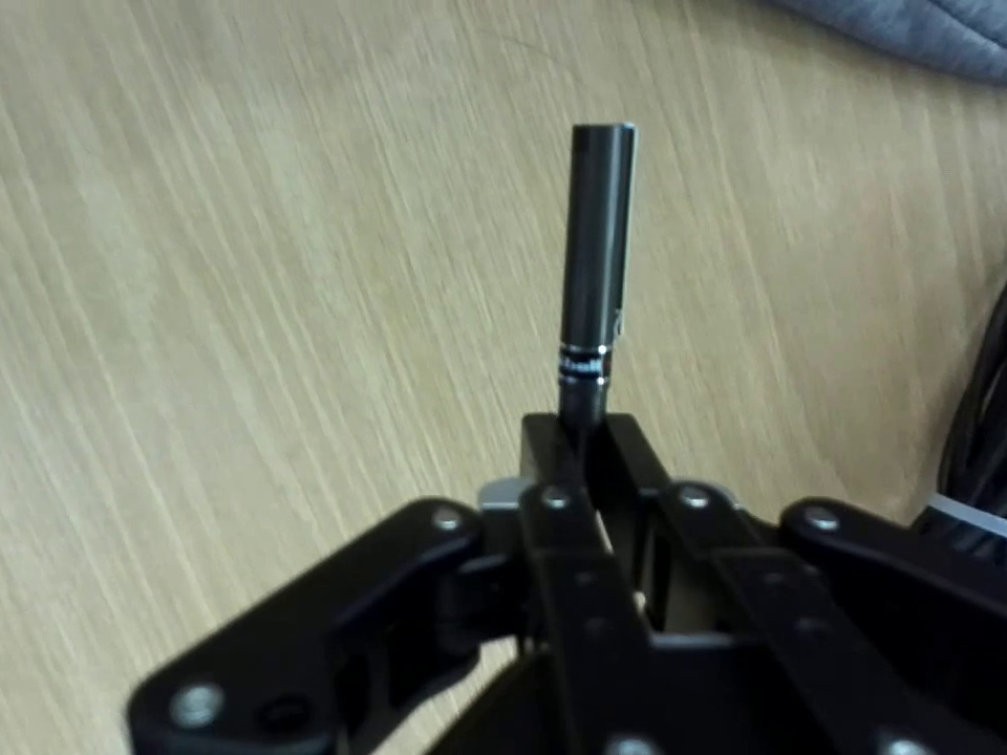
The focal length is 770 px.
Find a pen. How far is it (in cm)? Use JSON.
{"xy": [601, 143], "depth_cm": 14.3}
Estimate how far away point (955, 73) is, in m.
0.22
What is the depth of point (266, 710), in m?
0.09
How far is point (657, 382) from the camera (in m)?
0.25
